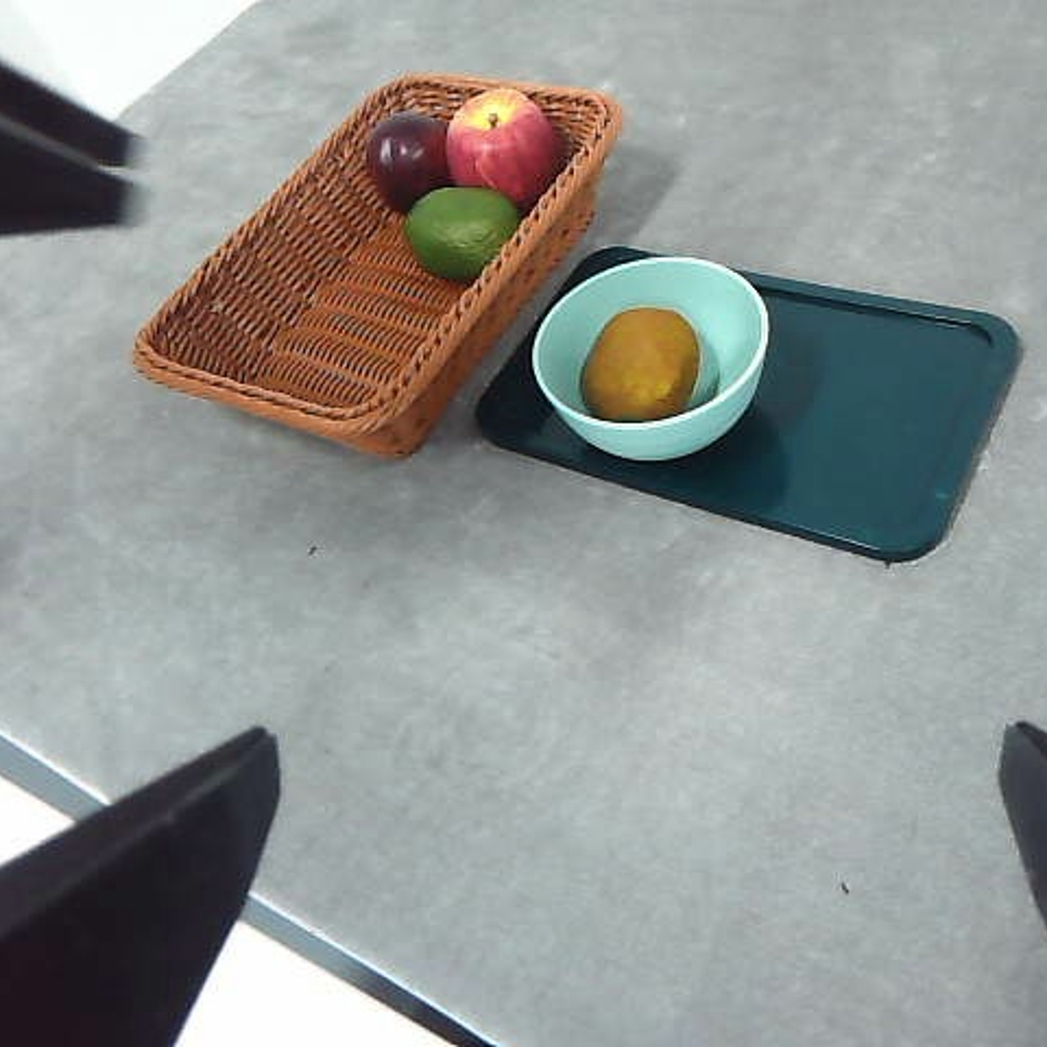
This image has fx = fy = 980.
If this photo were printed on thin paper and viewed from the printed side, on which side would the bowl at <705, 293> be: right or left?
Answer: right
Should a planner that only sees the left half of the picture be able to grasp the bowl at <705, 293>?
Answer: no
